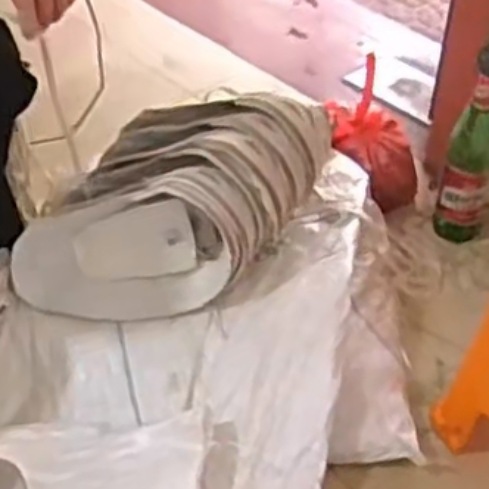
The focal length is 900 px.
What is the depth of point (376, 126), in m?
1.305
